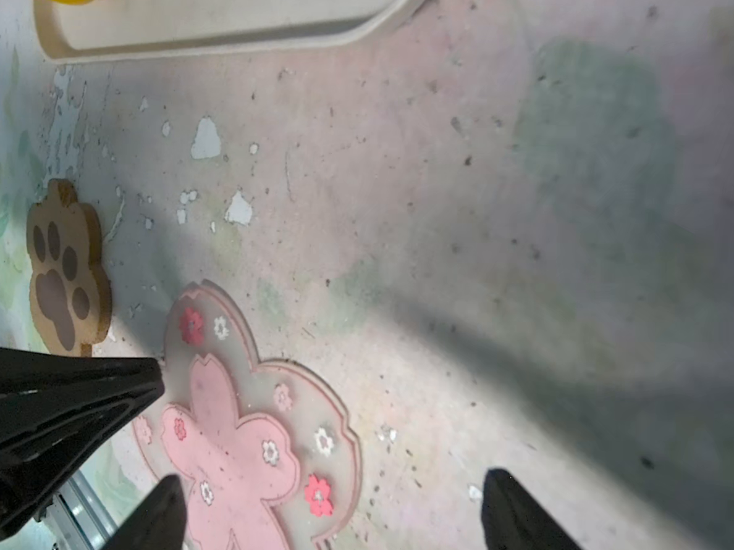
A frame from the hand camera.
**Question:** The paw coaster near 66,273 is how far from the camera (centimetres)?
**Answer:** Its depth is about 25.7 cm.

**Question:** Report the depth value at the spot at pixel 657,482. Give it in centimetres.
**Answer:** Roughly 10.6 cm.

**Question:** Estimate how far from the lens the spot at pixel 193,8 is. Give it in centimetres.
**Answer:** It's roughly 16.7 cm from the lens.

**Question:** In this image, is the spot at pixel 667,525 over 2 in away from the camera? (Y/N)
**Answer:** Y

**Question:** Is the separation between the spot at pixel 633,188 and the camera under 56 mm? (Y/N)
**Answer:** N

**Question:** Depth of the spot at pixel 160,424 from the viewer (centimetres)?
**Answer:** I'd estimate 22.4 cm.

